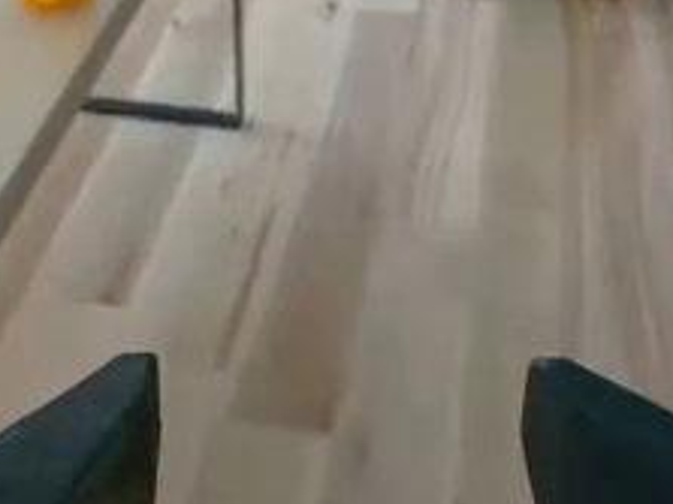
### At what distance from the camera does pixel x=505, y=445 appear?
34.9 cm

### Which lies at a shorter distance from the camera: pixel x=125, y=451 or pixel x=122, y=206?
pixel x=125, y=451

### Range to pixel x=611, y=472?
8.8 cm

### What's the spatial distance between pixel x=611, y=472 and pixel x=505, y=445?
26.7 cm

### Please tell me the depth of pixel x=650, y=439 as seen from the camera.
8.6 cm

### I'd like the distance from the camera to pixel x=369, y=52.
52.1 cm

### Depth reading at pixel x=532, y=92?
49.9 cm

